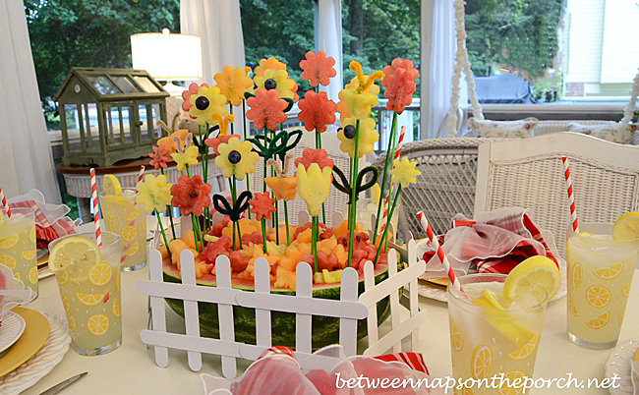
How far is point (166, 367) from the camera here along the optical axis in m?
0.72

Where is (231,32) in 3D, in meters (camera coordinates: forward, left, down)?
(3.91, 0.67, -1.25)

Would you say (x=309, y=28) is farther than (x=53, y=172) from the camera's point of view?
Yes

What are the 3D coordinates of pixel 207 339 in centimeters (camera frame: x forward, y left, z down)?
(70, 15, 19)

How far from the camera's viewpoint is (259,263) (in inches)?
26.1

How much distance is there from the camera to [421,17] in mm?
5109

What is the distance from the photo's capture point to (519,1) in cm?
505

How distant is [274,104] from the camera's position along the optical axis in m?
0.71

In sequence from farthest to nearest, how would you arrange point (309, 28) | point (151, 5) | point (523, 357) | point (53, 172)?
1. point (309, 28)
2. point (151, 5)
3. point (53, 172)
4. point (523, 357)

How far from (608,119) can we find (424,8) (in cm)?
202

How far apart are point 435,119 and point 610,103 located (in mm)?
1618

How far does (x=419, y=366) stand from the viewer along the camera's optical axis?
59 cm

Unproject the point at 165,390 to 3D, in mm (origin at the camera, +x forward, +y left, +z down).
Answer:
(661, 198, 249)

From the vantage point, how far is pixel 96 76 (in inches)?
94.6

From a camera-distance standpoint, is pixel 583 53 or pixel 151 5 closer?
pixel 151 5

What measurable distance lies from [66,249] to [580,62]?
5315 millimetres

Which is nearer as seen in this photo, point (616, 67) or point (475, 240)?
point (475, 240)

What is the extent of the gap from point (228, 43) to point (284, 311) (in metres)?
3.55

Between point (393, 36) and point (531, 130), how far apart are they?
7.98 feet

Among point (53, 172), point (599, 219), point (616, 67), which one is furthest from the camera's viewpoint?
point (616, 67)

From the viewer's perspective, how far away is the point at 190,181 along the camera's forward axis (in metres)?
0.74

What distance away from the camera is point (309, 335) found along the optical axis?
26.2 inches

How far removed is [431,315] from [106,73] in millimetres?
2147
